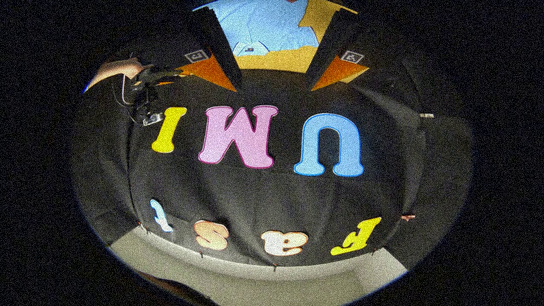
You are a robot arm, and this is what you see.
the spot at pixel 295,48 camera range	45.8 cm
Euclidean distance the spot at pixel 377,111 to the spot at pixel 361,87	19.3 cm
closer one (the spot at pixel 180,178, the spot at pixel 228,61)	The spot at pixel 228,61
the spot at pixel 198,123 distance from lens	61.1 cm
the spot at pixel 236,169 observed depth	58.5 cm
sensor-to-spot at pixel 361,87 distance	60.6 cm
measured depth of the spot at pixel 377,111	56.7 cm
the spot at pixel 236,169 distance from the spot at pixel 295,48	69.7 cm
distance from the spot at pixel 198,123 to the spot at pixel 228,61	61.4 cm
